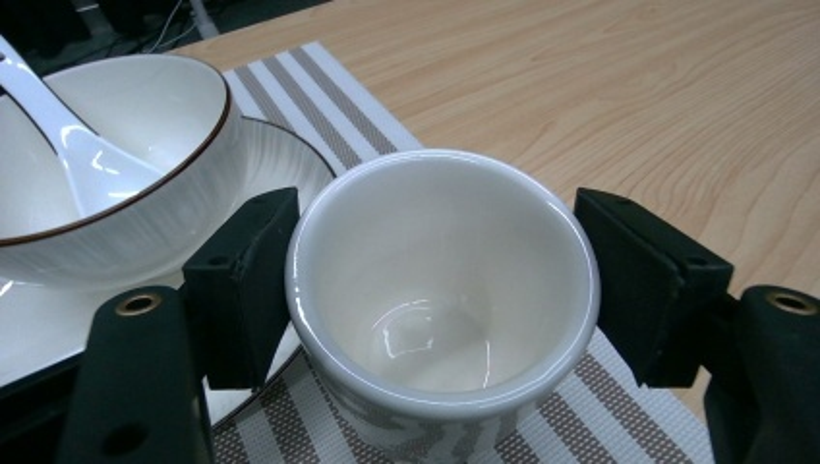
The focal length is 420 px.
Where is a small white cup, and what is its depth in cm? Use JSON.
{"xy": [439, 290], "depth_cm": 13.7}
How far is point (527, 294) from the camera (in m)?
0.110
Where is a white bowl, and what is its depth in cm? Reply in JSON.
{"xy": [161, 113], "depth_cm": 20.4}
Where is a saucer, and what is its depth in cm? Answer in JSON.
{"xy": [291, 161], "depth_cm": 22.1}
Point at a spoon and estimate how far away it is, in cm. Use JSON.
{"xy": [74, 145], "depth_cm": 18.5}
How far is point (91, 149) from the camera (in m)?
0.187
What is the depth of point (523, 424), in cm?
15.9
